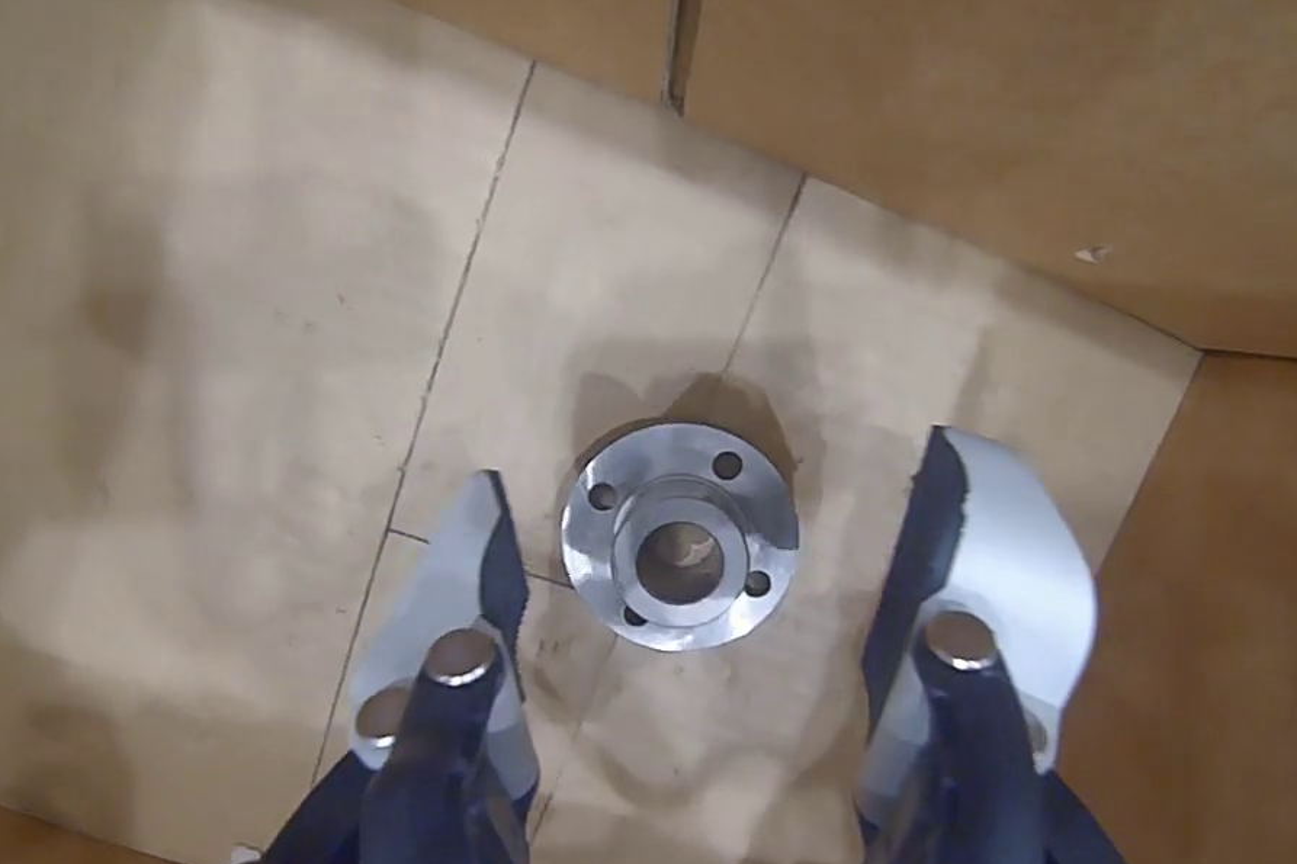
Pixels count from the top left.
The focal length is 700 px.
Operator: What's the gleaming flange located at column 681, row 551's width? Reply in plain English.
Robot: To grasp the gleaming flange located at column 681, row 551, the gripper must open about 5.4 centimeters.
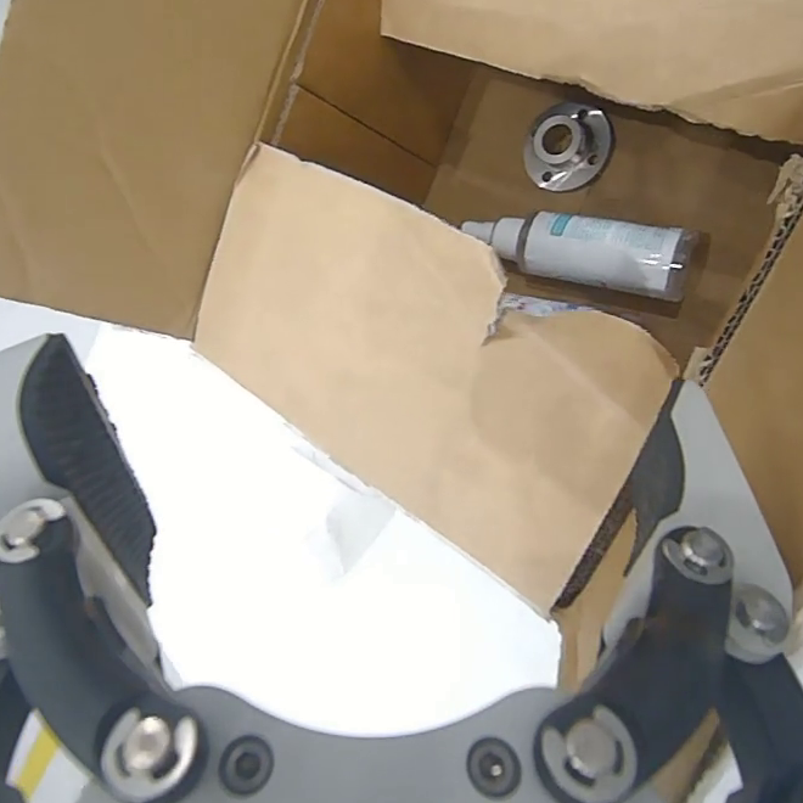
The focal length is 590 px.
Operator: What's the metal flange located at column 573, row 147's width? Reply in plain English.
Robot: To grasp the metal flange located at column 573, row 147, the gripper must open about 5.1 centimeters.
